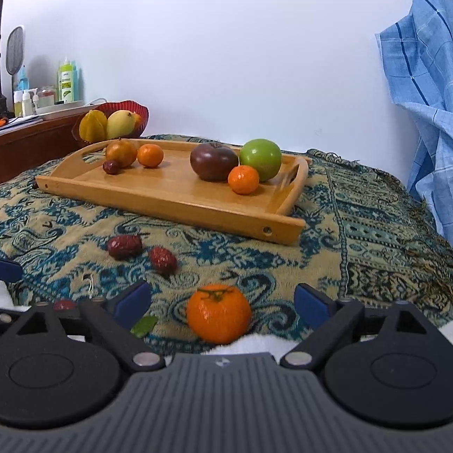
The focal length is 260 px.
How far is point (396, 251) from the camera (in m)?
0.24
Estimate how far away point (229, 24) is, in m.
0.60
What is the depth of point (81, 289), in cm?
18.6
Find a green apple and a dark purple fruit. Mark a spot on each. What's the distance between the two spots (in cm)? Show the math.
Green apple: at (260, 154), depth ≈ 32.4 cm
Dark purple fruit: at (212, 160), depth ≈ 32.7 cm
Gap across the image ≈ 6.2 cm
Depth gap = 32.7 - 32.4 = 0.3 cm
Distance = √(gap across the image² + depth gap²) = √(6.2² + 0.3²) = 6.2 cm
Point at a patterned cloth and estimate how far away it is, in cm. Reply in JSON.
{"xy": [369, 245], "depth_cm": 24.3}
